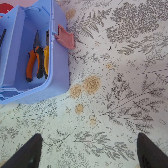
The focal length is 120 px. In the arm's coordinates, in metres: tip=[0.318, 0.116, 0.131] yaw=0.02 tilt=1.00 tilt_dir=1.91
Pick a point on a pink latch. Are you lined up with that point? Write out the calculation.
Pink latch: at (65, 36)
Going straight down, the gripper lands at: (119, 137)
Error right in the image: about -0.106 m
Error up in the image: about 0.219 m
Image right, in the arm's axes = (cos(yaw), sin(yaw)) = (cos(0.02), sin(0.02)) = (1.000, 0.020)
Image up, in the arm's axes = (-sin(yaw), cos(yaw)) = (-0.020, 1.000)
Move = error right * image right + error up * image up = -0.106 * (1.000, 0.020) + 0.219 * (-0.020, 1.000) = (-0.110, 0.217) m
Goal = tip + move = (0.318, 0.116) + (-0.110, 0.217) = (0.208, 0.333) m
Length of the move = sqrt((-0.110)^2 + 0.217^2) = 0.243 m
Lined up (within 0.02 m)? 0.243 >= 0.02, so no
